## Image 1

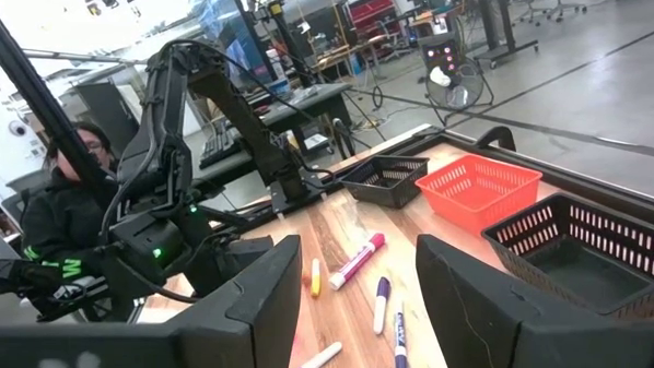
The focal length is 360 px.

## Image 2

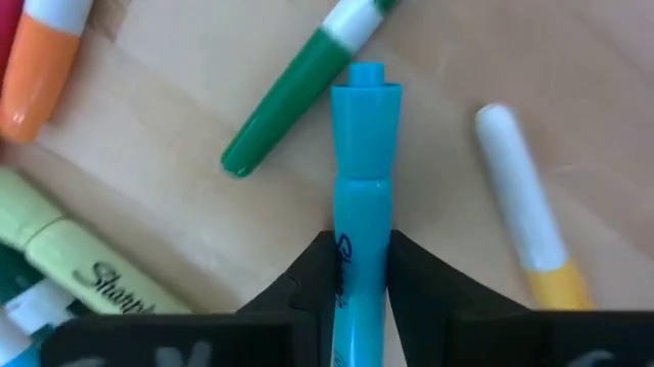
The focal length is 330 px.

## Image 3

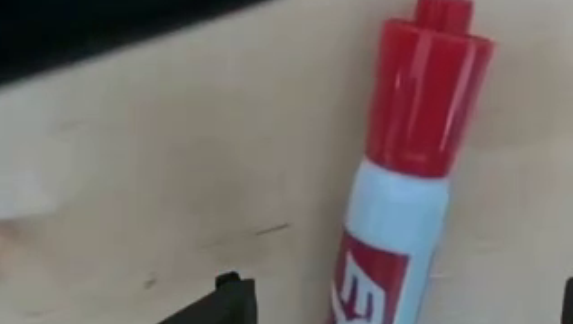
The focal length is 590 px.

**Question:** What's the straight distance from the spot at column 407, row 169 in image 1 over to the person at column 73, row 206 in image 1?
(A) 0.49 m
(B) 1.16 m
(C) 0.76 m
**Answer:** (B)

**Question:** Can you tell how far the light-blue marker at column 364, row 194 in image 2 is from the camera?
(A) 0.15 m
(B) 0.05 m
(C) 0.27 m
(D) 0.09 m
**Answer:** (D)

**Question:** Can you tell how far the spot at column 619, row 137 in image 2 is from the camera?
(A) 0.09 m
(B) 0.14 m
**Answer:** (A)

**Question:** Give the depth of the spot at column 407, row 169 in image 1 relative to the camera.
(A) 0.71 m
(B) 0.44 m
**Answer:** (A)

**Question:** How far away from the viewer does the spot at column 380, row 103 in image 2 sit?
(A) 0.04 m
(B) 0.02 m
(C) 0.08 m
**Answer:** (C)

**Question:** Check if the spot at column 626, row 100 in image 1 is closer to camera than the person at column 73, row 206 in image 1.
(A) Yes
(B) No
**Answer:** (B)

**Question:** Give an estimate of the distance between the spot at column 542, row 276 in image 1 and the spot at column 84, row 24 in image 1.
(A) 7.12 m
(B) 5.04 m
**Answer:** (B)

